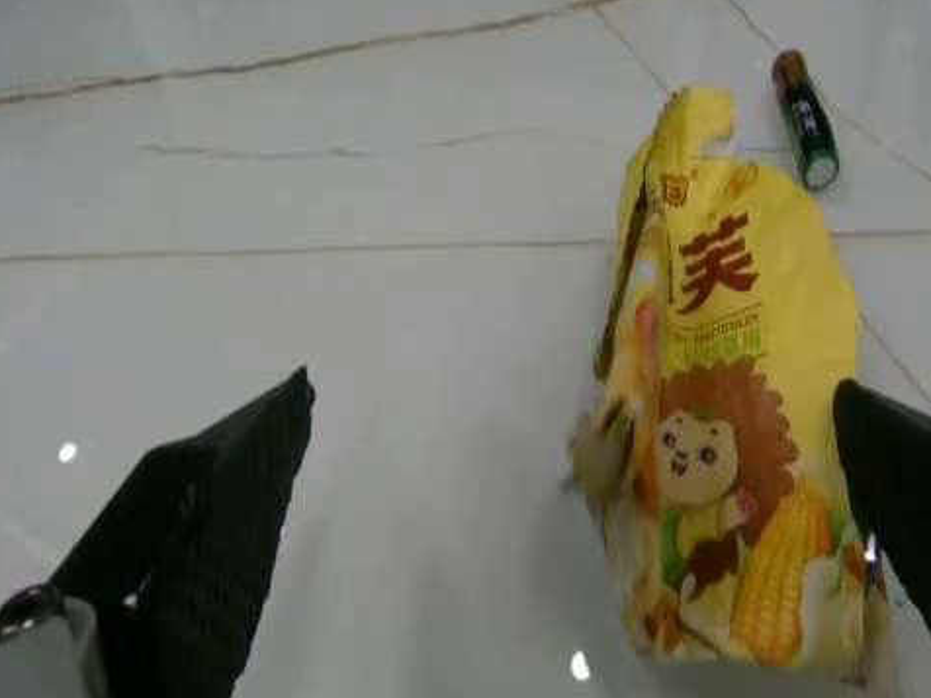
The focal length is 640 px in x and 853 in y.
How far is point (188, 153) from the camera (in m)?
0.263
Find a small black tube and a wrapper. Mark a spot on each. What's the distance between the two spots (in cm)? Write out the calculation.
Small black tube: pixel (804, 116), depth ≈ 18.7 cm
Wrapper: pixel (736, 454), depth ≈ 11.8 cm
Difference across the image ≈ 8.4 cm
Depth difference = 18.7 - 11.8 = 6.9 cm
Distance = √(difference across the image² + depth difference²) = √(8.4² + 6.9²) = 10.9 cm
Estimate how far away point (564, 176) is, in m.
0.209
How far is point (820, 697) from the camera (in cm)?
11.8
